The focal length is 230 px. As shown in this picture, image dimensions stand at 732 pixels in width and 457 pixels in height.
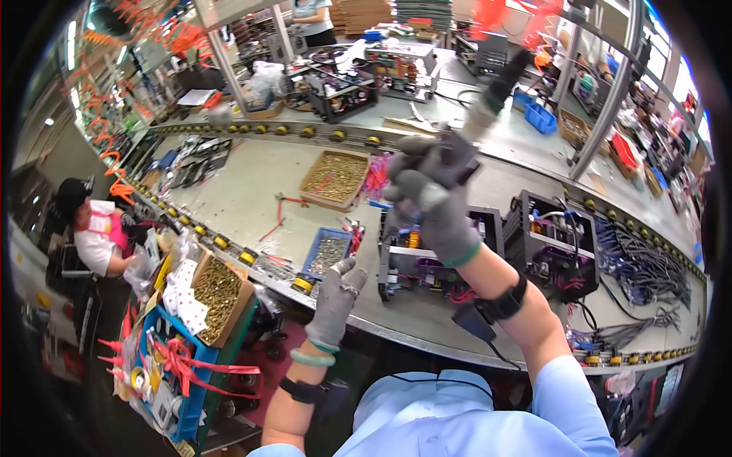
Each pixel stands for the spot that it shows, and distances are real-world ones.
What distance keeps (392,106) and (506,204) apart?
59.0 centimetres

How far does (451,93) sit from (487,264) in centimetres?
93.5

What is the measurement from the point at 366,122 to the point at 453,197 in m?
0.725

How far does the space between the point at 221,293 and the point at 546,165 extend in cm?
112.5

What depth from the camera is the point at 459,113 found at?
83.2 cm

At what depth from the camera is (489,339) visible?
0.258 m

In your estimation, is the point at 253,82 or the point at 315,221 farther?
the point at 253,82

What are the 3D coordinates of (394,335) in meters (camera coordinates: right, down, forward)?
(0.068, 0.242, 0.456)

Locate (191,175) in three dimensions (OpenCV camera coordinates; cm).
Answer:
(-89.6, -24.6, 96.4)

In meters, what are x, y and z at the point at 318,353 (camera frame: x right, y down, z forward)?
(-0.067, 0.196, 0.307)

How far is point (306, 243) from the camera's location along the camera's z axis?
695 millimetres

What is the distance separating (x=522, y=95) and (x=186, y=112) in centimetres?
217.6

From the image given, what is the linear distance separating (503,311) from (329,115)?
31.87 inches

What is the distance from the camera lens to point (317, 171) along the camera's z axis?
31.45 inches

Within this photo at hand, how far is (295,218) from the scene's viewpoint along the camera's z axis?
75.2 centimetres

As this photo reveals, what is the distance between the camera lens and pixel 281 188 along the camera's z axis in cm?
82.5

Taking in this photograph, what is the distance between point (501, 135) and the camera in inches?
29.32

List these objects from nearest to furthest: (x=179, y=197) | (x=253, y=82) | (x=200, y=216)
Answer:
(x=200, y=216)
(x=179, y=197)
(x=253, y=82)

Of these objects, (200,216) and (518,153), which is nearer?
(518,153)

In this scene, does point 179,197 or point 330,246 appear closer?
point 330,246

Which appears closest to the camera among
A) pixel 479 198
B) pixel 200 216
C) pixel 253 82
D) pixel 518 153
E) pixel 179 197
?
pixel 479 198

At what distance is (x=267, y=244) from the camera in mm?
713

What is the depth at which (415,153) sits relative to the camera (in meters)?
0.212
